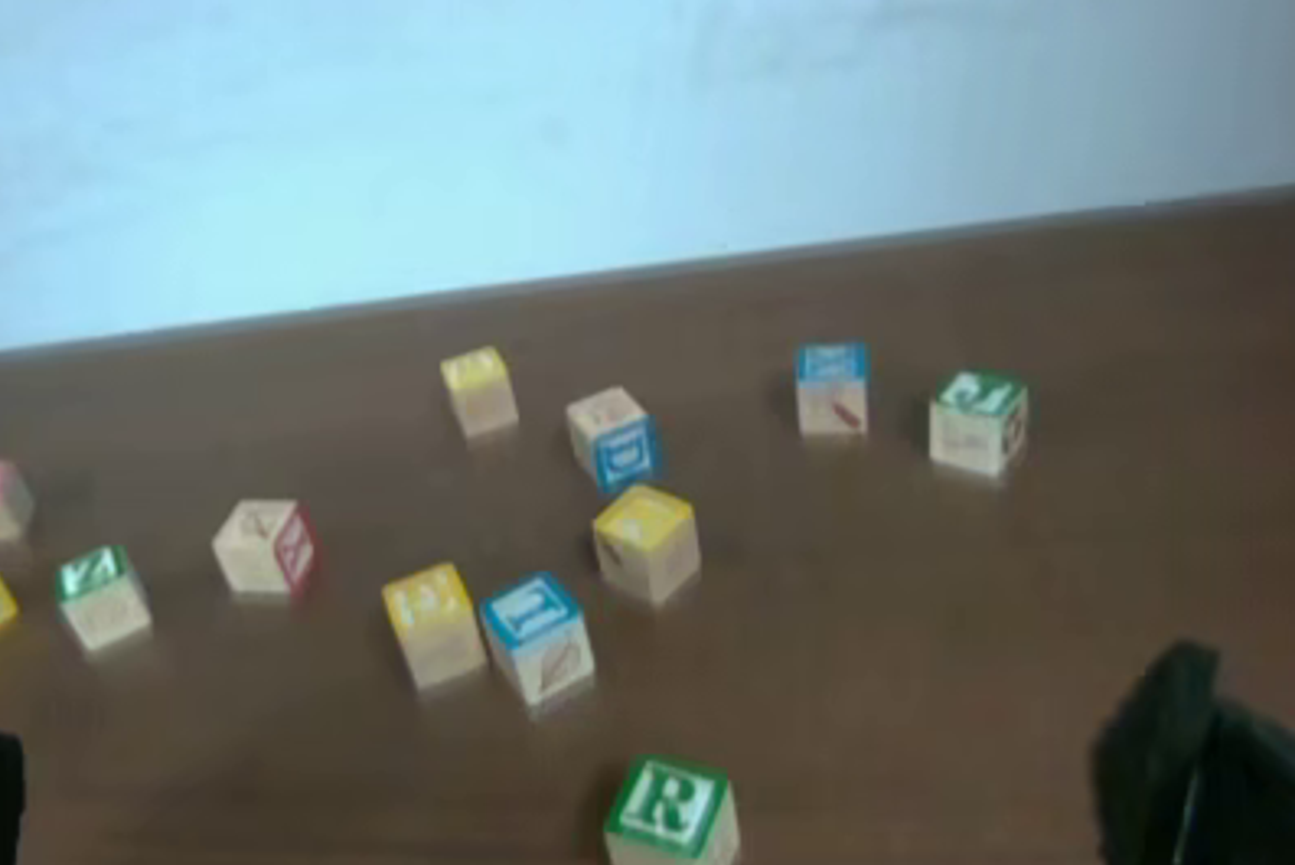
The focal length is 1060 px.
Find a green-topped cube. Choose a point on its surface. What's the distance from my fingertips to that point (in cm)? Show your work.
Where the fingertips would meet: at (507, 761), depth ≈ 9.5 cm
Green-topped cube: at (673, 811), depth ≈ 31.0 cm
Forward = object depth - fingertip depth = 31.0 - 9.5 = 21.5 cm
Right of the fingertips ≈ 4.8 cm
Down from the fingertips ≈ 9.4 cm
Distance = √(forward² + right² + down²) = √(21.5² + 4.8² + 9.4²) = 24.0 cm
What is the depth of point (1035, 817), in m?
0.317
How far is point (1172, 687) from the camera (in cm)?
8.8
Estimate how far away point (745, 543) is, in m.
0.443
